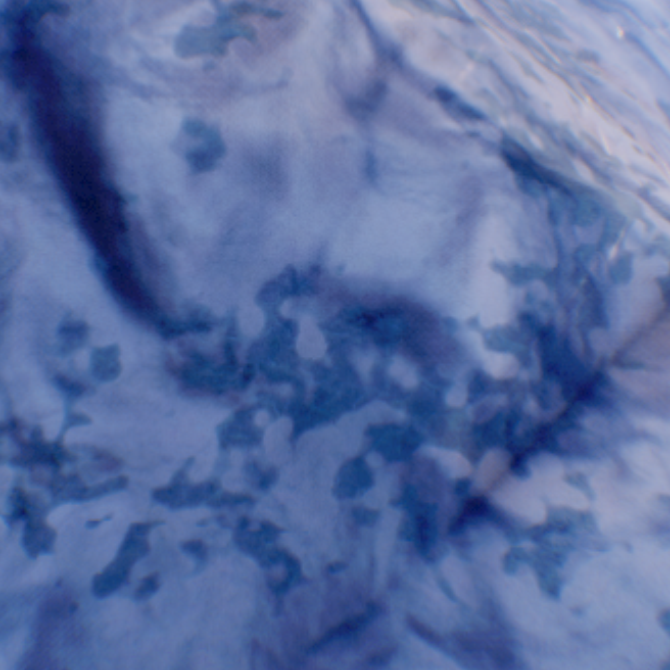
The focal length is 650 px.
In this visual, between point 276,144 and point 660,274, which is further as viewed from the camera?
point 660,274

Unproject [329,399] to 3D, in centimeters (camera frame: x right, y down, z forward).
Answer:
(-3, 22, 245)

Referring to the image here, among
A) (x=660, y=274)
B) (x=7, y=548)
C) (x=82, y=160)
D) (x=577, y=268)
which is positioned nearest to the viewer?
(x=82, y=160)

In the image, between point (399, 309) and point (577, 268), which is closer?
point (399, 309)

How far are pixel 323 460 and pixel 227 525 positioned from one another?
41cm

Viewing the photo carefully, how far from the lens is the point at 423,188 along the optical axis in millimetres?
2425

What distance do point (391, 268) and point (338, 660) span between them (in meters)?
1.38

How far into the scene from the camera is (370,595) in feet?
8.11

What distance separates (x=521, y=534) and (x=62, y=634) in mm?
1689

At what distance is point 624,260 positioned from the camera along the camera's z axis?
280 centimetres

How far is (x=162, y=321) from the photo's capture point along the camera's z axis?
233cm

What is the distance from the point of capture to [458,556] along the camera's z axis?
8.12ft

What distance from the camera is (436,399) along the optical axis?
2483mm

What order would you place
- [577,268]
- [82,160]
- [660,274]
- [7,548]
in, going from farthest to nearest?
[660,274], [577,268], [7,548], [82,160]

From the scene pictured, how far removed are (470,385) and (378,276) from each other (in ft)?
1.71

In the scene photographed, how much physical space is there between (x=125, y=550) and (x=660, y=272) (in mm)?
2440

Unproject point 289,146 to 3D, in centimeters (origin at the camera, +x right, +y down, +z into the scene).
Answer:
(-17, -69, 229)

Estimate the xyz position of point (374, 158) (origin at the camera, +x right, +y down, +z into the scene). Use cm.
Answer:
(14, -66, 236)

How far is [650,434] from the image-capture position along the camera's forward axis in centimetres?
266

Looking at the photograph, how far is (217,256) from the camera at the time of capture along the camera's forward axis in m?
2.32

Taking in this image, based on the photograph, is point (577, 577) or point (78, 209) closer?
point (78, 209)

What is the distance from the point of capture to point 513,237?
8.33 ft

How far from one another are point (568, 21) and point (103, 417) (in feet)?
14.4
